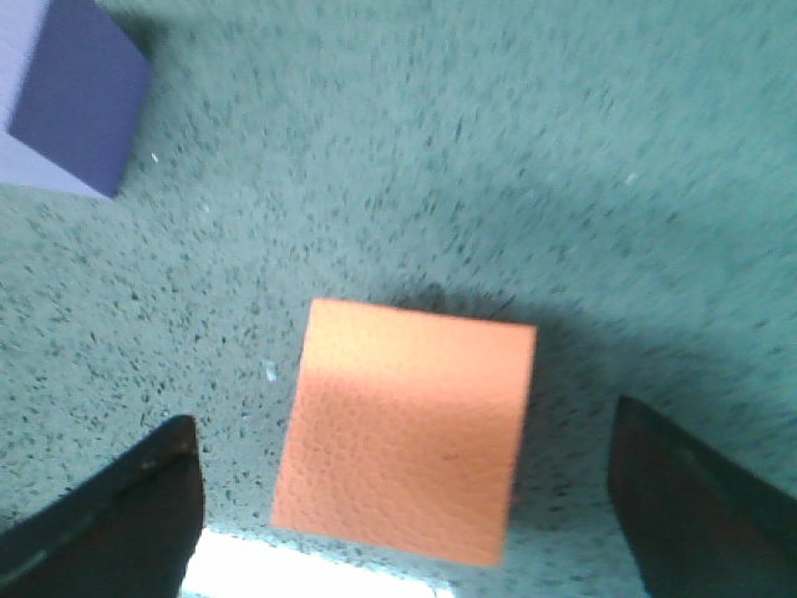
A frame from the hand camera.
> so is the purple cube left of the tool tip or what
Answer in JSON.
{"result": true}
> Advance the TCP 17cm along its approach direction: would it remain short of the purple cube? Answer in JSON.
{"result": false}
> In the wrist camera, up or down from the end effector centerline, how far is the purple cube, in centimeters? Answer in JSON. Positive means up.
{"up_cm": 6.4}
